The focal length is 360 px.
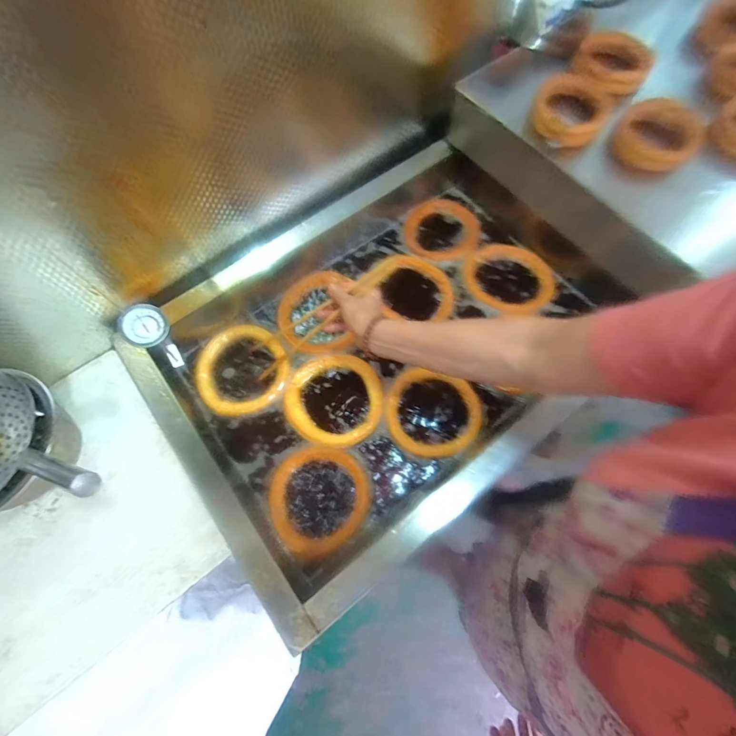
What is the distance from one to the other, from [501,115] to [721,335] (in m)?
1.063

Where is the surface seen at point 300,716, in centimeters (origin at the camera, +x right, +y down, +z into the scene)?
(-19.9, 103.1, 106.4)

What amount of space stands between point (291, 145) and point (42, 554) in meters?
0.951

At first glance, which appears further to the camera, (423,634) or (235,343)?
(423,634)

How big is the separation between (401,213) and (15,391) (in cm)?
77.0

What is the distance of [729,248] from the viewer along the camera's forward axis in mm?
1199

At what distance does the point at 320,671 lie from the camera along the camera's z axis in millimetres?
1086

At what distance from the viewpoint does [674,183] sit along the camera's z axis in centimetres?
101.8

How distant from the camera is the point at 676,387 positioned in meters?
0.269

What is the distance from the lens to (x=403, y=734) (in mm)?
1098

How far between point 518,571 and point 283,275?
0.662 metres

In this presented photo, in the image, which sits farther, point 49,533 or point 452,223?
point 452,223

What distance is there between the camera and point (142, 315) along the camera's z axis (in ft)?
1.431

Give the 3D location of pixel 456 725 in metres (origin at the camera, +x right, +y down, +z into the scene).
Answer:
(0.279, 1.125, 1.132)

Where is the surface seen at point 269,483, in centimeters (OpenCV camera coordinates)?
(-16.9, 19.8, 61.6)

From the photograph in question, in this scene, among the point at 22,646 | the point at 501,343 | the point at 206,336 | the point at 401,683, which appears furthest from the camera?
the point at 401,683

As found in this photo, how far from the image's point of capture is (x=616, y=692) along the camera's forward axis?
0.724 feet

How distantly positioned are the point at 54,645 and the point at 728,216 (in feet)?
6.061

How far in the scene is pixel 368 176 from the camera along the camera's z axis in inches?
32.73

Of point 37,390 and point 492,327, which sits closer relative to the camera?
point 492,327

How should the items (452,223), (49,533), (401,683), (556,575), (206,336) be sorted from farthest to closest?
1. (401,683)
2. (452,223)
3. (206,336)
4. (49,533)
5. (556,575)

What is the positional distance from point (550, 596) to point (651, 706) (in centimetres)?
9.7

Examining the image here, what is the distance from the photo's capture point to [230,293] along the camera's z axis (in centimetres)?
70.2
